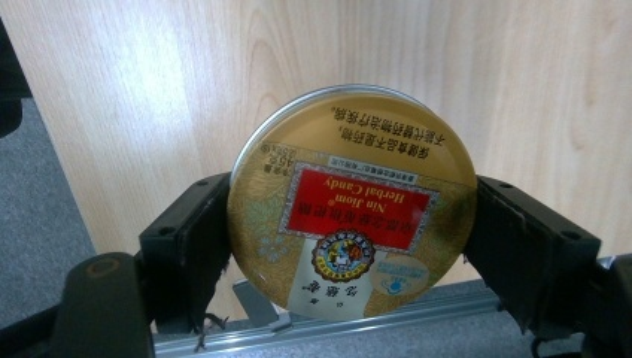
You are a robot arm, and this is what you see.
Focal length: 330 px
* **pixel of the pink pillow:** No pink pillow visible.
